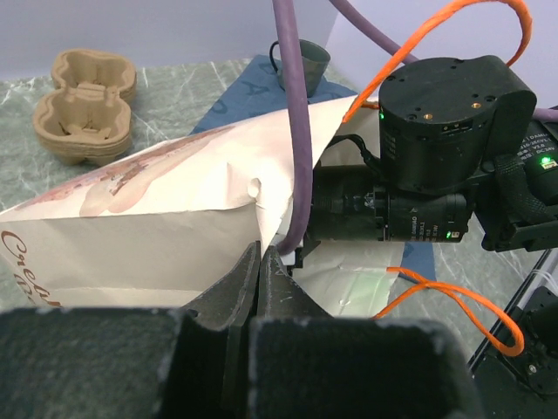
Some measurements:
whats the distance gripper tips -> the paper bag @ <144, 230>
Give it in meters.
The Euclidean distance from the gripper fingertips to the paper bag @ <144, 230> is 0.065 meters.
